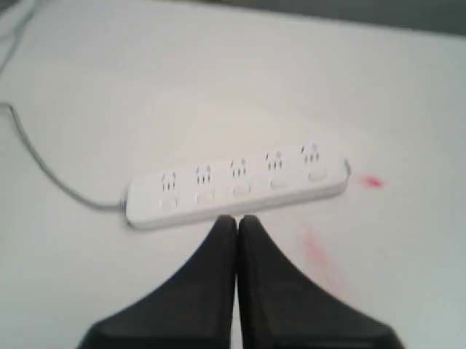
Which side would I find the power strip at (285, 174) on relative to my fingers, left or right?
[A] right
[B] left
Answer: A
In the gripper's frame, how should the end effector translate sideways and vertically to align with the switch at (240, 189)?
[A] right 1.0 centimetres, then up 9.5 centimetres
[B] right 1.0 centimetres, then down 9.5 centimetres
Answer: B
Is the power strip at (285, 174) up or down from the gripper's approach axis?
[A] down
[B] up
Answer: A
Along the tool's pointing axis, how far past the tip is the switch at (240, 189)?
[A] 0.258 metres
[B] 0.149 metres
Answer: A
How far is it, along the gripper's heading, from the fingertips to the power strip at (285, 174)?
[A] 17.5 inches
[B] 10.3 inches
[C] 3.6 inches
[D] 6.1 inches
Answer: B
